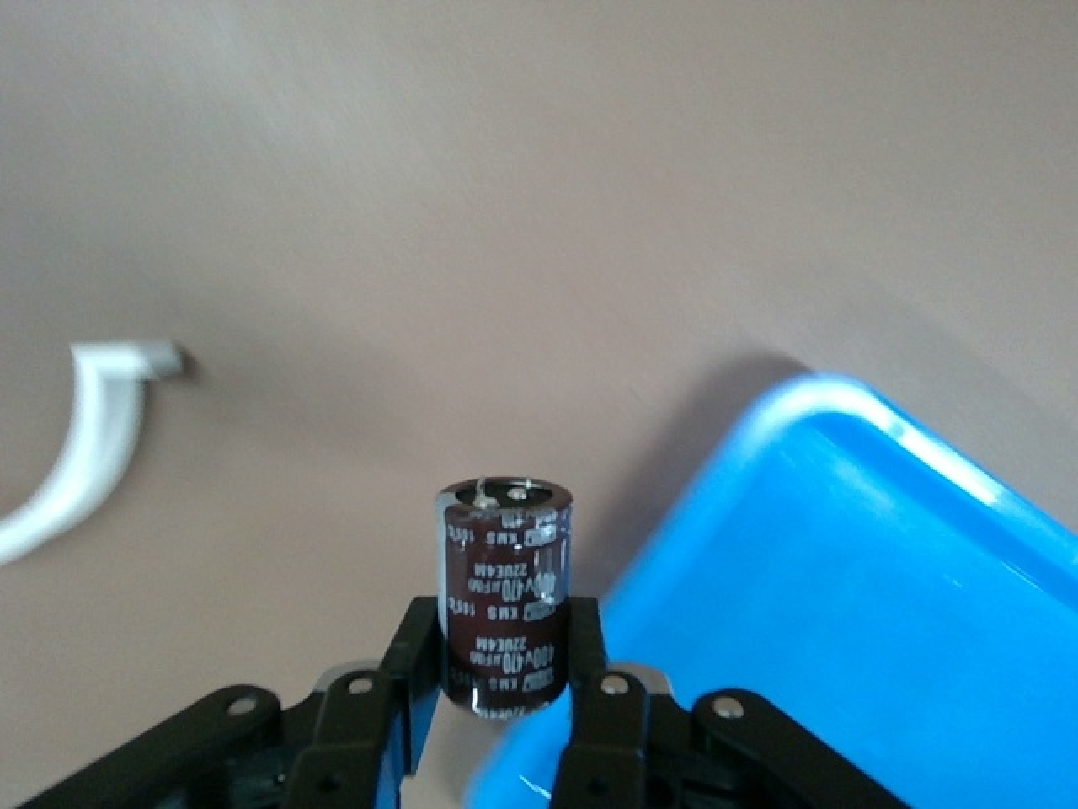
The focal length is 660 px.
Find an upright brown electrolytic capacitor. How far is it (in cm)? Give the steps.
Position in the image: (502, 567)
Edges: (504, 477), (504, 718)
Size in pixels = 718 - 477 = 241 px
True size ≈ 5.2 cm
Distance from the camera = focal length · true size / size in pixels = 660 · 5.2 / 241 = 14.2 cm
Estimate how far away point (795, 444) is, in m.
0.280
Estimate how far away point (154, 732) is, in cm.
10.3
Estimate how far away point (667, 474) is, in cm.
28.3
